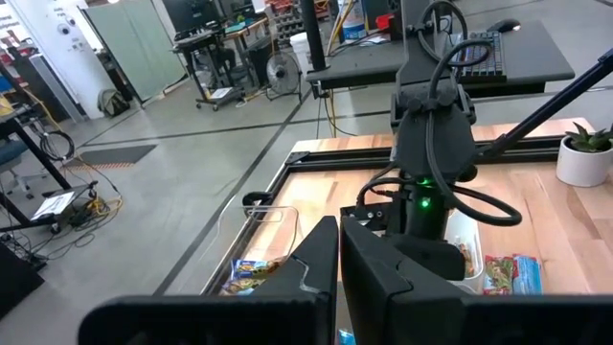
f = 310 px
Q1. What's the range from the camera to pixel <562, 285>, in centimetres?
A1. Pixel <562, 285> sits about 43.4cm away.

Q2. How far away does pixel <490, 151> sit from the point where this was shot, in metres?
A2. I'd say 0.677m.

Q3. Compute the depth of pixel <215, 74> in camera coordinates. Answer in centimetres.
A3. Somewhere near 458.7cm.

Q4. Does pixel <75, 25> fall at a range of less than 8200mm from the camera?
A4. yes

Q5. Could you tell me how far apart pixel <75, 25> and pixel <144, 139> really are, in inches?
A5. About 90.1in.

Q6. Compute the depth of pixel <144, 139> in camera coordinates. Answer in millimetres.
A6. Roughly 4180mm.

